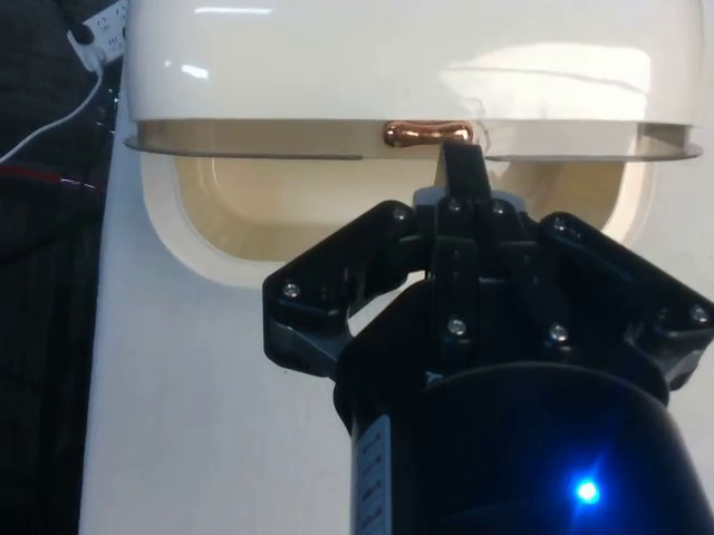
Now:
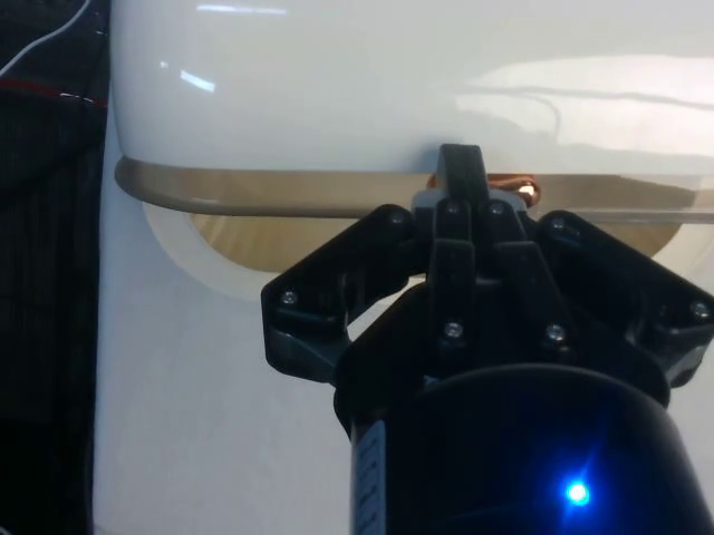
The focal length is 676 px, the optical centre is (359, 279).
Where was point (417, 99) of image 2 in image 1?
[374, 63]
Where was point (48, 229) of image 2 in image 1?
[42, 305]
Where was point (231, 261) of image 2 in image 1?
[222, 252]
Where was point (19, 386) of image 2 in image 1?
[4, 467]
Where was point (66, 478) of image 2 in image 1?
out of view
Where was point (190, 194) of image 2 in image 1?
[190, 144]
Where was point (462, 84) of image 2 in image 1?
[409, 50]
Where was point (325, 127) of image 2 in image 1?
[300, 85]
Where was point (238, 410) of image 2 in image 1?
[225, 431]
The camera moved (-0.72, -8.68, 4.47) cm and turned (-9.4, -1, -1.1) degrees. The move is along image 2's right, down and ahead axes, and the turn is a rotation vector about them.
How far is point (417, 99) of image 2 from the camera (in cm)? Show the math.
Match in image 1: (374, 63)
Lens distortion: small
Corrected for the turn = (374, 63) rotated by (9.4, 1, 1.1) degrees = (393, -67)
Parallax in y = -67 - 99 = -166 px
Pixels from centre = -67 - 279 = -346 px
Depth = (focal length * move down - pixels from centre * move ahead) / parallax = (676 * (-8.68) - (-346) * 4.47) / (-166) = (-5867.68 - (-1546.62)) / (-166) = -4321.06 / (-166) = 26.0 cm
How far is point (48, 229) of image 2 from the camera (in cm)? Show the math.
Match in image 1: (42, 305)
Lens distortion: small
Corrected for the turn = (42, 305) rotated by (9.4, 1, 1.1) degrees = (54, 188)
Parallax in y = 188 - 229 = -41 px
Pixels from centre = 188 - 279 = -91 px
Depth = (focal length * move down - pixels from centre * move ahead) / parallax = (676 * (-8.68) - (-91) * 4.47) / (-41) = (-5867.68 - (-406.77)) / (-41) = -5460.91 / (-41) = 133.2 cm
